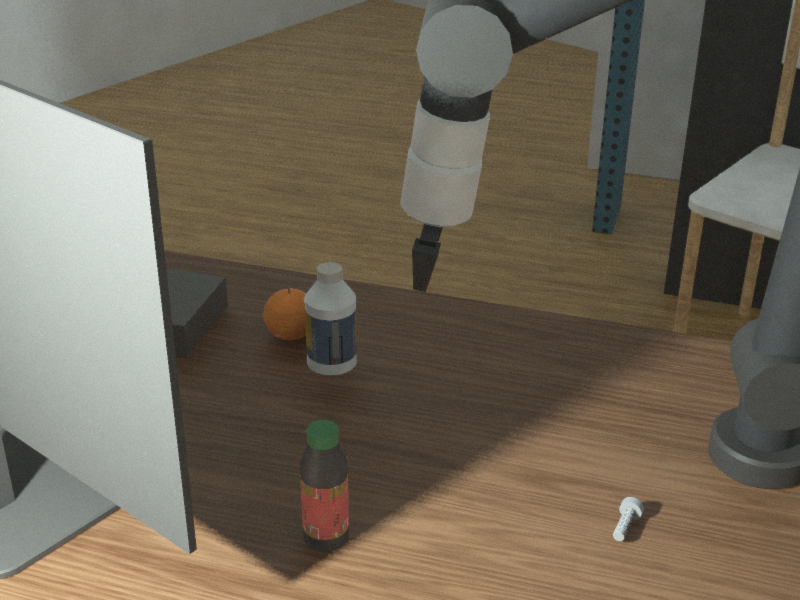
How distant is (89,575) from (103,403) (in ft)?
0.731

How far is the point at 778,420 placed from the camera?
1190mm

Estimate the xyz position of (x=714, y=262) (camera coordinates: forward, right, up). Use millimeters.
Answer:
(2937, 797, 95)

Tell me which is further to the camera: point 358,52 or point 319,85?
point 358,52

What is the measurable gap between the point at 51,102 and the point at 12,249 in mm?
174

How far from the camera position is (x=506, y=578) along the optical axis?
1.112 metres

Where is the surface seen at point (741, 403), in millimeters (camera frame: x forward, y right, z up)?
(1232, 363, -110)

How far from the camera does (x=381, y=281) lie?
120.96 inches

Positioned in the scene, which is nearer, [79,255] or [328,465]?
[79,255]

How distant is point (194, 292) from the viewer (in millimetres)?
1484

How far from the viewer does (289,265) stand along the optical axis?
123.76 inches

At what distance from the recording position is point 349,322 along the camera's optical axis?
4.525ft

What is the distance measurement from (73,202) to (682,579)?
2.175 ft

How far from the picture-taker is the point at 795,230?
3.643 feet

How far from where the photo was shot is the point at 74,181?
873 millimetres

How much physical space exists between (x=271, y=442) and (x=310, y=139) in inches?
106.28

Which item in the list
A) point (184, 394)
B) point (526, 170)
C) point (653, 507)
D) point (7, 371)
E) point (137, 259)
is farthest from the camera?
point (526, 170)
